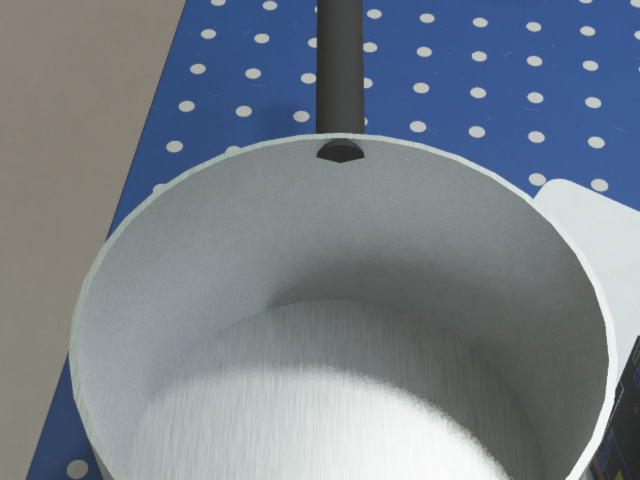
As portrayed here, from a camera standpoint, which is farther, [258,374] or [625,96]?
[625,96]

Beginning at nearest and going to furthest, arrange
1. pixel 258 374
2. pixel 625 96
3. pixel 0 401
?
pixel 258 374 → pixel 625 96 → pixel 0 401

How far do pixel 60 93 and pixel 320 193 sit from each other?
1.555 meters

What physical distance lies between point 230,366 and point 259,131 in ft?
0.556

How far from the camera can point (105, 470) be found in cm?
35.1

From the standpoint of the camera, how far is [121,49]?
2.012 metres

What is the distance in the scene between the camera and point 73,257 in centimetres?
167.1

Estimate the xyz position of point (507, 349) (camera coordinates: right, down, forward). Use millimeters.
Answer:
(88, 51, 485)

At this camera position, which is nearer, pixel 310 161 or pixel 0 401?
pixel 310 161

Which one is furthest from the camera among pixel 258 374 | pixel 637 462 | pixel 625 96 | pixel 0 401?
pixel 0 401

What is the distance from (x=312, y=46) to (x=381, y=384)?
261 mm

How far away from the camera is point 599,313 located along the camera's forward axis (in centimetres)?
38.9

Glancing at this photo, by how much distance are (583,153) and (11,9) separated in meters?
1.726

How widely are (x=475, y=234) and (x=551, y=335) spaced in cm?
5.5

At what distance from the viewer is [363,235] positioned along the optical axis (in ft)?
1.611

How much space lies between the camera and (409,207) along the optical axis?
470 mm

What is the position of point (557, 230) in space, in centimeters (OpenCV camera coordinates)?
(9.5, -0.4, 41.3)

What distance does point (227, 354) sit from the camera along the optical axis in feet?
1.661

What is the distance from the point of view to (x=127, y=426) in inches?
18.19

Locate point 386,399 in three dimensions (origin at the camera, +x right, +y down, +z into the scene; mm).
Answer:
(31, 75, 490)

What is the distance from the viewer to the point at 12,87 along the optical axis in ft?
6.356

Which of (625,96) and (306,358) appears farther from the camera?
(625,96)

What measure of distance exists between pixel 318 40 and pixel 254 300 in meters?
0.131
